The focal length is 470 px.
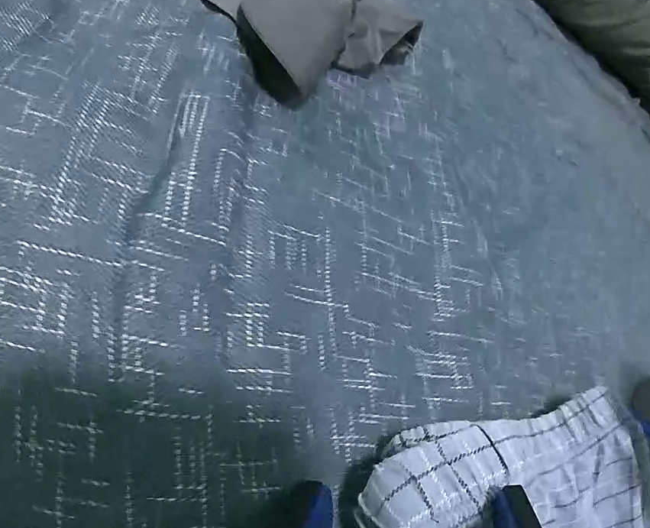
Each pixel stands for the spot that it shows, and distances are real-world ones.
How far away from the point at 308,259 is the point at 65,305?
7.4 cm

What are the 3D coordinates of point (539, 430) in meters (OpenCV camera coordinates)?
(0.077, 0.059, 0.151)

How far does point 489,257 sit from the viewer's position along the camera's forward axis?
0.684ft

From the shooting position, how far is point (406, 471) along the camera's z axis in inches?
4.20

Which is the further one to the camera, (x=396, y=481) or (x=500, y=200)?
(x=500, y=200)

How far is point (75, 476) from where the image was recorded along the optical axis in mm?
82

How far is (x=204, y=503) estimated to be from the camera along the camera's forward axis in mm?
94

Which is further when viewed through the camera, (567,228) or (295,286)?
(567,228)

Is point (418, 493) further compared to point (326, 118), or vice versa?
point (326, 118)

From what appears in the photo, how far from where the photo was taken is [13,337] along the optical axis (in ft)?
0.286

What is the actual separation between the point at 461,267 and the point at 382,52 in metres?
0.114

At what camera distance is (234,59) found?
161 mm

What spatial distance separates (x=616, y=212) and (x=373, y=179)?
32.5 cm

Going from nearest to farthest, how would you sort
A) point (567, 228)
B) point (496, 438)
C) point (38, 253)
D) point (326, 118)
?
1. point (38, 253)
2. point (496, 438)
3. point (326, 118)
4. point (567, 228)

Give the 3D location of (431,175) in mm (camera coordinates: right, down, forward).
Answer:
(46, -41, 208)

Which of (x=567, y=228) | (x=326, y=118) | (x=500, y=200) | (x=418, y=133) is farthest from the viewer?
(x=567, y=228)

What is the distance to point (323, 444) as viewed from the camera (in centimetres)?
12.0

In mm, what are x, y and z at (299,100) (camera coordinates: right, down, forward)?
(-12, -64, 177)

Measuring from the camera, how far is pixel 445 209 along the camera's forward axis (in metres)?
0.203

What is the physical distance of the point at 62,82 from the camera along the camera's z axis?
0.120m

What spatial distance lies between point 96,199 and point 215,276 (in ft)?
0.128

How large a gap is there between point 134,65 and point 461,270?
0.149 metres

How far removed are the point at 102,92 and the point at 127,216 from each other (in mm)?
46
